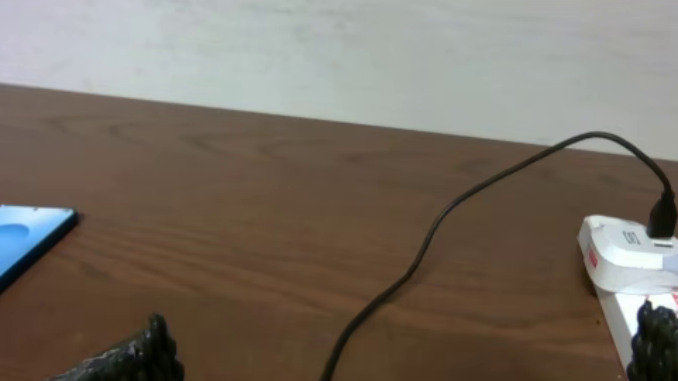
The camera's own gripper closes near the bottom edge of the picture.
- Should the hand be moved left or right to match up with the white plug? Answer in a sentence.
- I'm going with right.
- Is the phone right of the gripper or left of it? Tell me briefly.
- Left, no doubt.
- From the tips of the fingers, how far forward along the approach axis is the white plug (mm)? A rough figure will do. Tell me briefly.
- 193 mm in the pointing direction.
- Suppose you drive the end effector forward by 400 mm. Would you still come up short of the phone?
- no
